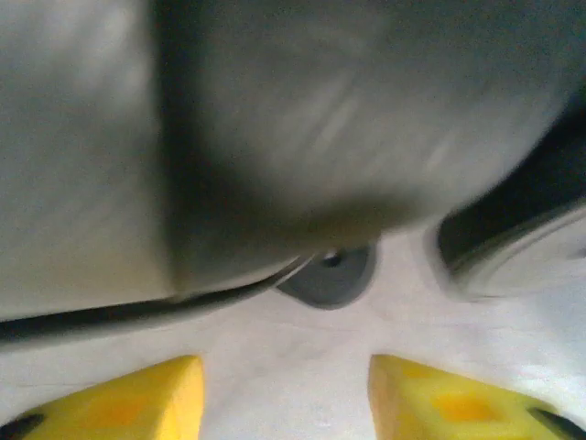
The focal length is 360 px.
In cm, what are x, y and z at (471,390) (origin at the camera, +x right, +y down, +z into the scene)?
(3.6, 3.4, 7.1)

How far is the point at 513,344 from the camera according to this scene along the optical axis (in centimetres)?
26.1

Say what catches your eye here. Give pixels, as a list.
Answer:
- blurred shell (366, 110)

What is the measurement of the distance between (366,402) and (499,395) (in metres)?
0.175

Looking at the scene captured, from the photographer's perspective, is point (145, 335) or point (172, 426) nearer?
point (172, 426)

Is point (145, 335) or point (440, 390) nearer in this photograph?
point (440, 390)

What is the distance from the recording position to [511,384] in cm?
6.5

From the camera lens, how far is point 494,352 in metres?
0.255

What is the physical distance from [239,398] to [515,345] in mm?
204

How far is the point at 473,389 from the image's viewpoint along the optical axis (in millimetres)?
71

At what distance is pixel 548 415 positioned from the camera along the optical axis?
2.22 inches

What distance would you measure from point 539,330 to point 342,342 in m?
0.164

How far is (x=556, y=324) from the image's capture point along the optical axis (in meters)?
0.276

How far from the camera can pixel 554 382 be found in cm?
26.5

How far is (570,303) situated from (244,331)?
10.34 inches

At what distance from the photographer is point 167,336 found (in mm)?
193

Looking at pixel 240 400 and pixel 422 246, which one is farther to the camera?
pixel 422 246

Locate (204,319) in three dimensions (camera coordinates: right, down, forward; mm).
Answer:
(-46, 55, 200)
